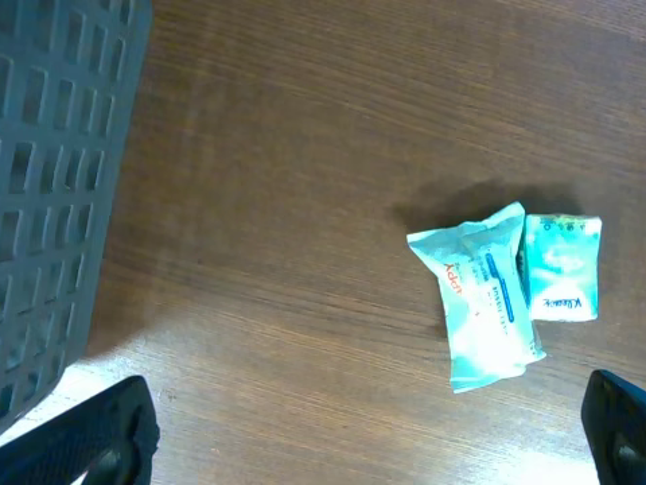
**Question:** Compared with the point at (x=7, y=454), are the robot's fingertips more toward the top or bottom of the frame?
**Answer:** Top

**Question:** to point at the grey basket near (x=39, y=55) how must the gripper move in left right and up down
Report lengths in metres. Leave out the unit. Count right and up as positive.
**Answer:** [-0.169, +0.061]

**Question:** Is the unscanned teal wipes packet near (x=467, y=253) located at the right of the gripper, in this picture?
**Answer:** Yes

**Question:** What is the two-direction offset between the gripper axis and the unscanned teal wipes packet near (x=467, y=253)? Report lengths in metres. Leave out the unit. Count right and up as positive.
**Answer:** [+0.067, -0.070]

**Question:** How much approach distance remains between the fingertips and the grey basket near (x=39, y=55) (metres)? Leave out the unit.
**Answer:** 0.168

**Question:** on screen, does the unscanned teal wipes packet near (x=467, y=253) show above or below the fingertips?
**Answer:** Above

